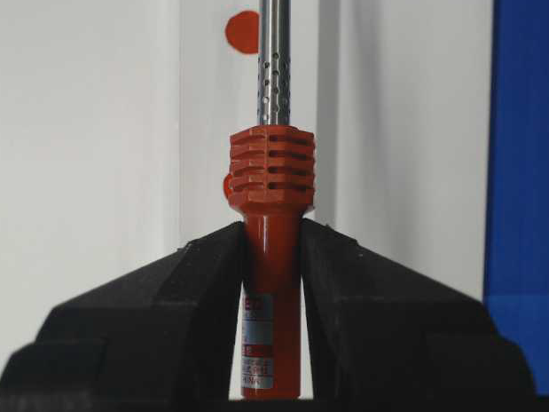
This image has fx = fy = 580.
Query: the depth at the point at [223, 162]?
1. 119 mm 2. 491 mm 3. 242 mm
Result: 3
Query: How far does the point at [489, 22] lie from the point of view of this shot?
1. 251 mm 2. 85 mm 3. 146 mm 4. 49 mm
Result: 1
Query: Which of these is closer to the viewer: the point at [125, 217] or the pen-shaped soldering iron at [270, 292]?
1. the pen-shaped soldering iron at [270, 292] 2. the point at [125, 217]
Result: 1
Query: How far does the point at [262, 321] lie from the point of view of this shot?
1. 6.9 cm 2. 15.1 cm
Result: 2
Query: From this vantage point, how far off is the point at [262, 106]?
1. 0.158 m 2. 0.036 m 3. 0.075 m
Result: 1
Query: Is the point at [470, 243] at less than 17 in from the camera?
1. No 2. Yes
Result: 2
